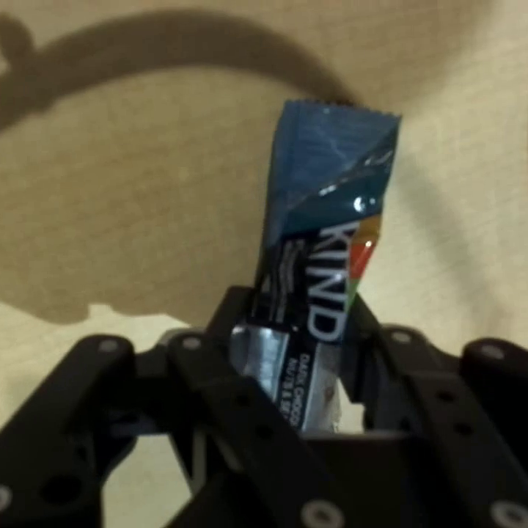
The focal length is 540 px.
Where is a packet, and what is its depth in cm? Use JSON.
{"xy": [334, 140], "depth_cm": 12.6}
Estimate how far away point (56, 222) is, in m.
0.152
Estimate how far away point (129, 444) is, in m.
0.120
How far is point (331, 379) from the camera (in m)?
0.145
